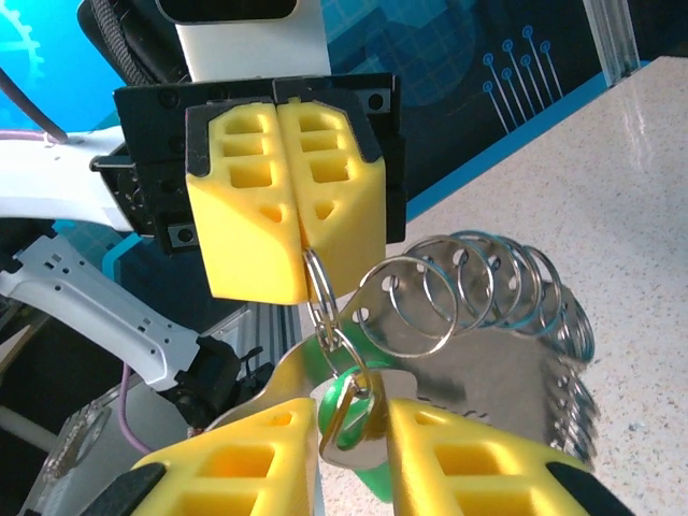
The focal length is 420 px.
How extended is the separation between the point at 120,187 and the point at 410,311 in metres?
0.22

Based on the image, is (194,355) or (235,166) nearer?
(235,166)

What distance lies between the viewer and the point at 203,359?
0.49 m

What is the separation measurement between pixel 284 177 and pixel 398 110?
0.270 feet

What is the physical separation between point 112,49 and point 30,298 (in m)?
0.31

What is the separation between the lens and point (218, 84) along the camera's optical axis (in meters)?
0.14

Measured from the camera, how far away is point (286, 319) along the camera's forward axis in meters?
0.72

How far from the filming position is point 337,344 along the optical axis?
10.2 centimetres

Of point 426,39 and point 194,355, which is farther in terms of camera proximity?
point 426,39

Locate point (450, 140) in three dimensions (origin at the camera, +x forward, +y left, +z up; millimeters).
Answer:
(750, -188, 218)

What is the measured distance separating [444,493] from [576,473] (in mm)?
20

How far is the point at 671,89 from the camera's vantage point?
0.58m

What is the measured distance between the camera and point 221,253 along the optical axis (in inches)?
3.99

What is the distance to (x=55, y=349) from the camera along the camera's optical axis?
6.165ft

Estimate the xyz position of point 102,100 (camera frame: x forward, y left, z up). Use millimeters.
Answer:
(630, 367, 245)

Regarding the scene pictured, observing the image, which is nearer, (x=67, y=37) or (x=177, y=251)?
(x=177, y=251)

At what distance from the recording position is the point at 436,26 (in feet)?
2.16

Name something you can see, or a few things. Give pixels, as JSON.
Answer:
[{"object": "small green key tag", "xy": [328, 398]}]
